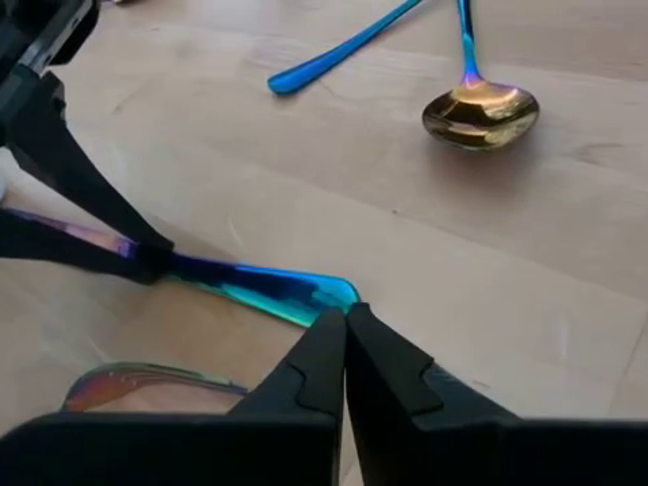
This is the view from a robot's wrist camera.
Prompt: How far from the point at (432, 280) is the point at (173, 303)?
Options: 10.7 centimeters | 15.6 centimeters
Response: 10.7 centimeters

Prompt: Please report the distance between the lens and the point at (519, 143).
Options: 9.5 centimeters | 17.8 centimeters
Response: 17.8 centimeters

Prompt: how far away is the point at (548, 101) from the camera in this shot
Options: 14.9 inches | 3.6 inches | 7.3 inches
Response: 7.3 inches

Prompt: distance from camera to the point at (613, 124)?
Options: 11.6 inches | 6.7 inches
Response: 6.7 inches

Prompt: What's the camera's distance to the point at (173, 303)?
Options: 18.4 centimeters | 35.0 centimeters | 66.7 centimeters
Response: 18.4 centimeters

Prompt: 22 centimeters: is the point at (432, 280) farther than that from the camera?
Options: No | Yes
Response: No

